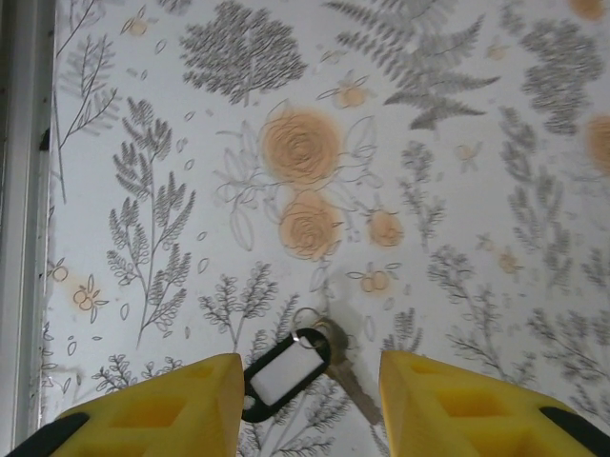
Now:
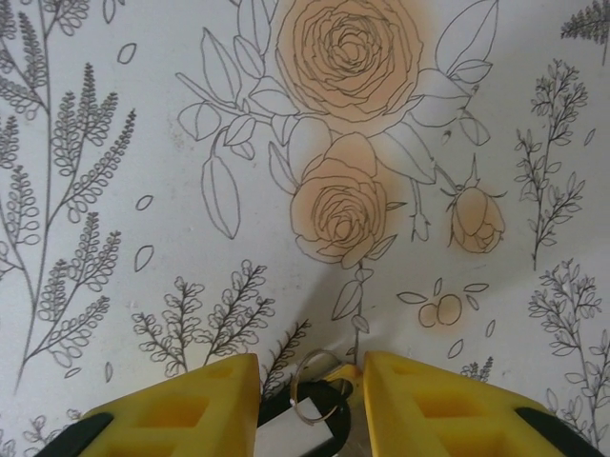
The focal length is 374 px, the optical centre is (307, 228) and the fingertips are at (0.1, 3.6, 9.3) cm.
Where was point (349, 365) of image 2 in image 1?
[325, 317]
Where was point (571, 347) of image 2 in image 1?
[461, 297]
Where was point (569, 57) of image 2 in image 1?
[417, 138]
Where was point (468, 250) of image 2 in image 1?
[383, 245]
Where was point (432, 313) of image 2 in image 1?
[370, 283]
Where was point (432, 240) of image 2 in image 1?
[361, 241]
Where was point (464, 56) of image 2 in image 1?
[360, 145]
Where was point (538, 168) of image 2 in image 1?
[414, 196]
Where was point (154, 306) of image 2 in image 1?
[210, 291]
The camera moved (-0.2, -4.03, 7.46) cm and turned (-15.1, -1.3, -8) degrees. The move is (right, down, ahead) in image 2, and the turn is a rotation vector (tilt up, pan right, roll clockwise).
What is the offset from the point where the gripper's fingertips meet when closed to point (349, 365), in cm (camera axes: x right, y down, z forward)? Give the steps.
Match in image 1: (325, 317)
Lens distortion: small
With the camera's turn undone = (325, 317) rotated by (15.1, 1.3, 8) degrees = (327, 219)
Parallax in y = 219 − 365 = -146 px
Pixels from centre = 219 − 228 = -9 px
Depth = (focal length × move down − pixels from centre × move ahead) / parallax = (374 × (-4.03) − (-9) × 7.46) / (-146) = (-1507.22 − (-67.14)) / (-146) = -1440.08 / (-146) = 9.9 cm
Right of the camera = (x − centre x) × depth / focal length = (349 − 307) × 9.9 / 374 = 1.1 cm
Down from the camera = (y − centre y) × depth / focal length = (365 − 228) × 9.9 / 374 = 3.6 cm
From the fingertips = (right, down, depth) − fingertips = (1.1, 3.6, 9.9) − (0.1, 3.6, 9.3) = (1.0, 0.0, 0.6) cm
Between the fingers? yes
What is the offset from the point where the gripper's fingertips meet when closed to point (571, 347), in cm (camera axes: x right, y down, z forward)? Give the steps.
Match in image 1: (461, 297)
Lens distortion: small
With the camera's turn undone = (461, 297) rotated by (15.1, 1.3, 8) degrees = (464, 219)
Parallax in y = 219 − 347 = -128 px
Pixels from centre = 219 − 228 = -9 px
Depth = (focal length × move down − pixels from centre × move ahead) / parallax = (374 × (-4.03) − (-9) × 7.46) / (-128) = (-1507.22 − (-67.14)) / (-128) = -1440.08 / (-128) = 11.3 cm
Right of the camera = (x − centre x) × depth / focal length = (571 − 307) × 11.3 / 374 = 8.0 cm
Down from the camera = (y − centre y) × depth / focal length = (347 − 228) × 11.3 / 374 = 3.6 cm
From the fingertips = (right, down, depth) − fingertips = (8.0, 3.6, 11.3) − (0.1, 3.6, 9.3) = (7.9, 0.0, 2.0) cm
Between the fingers? no
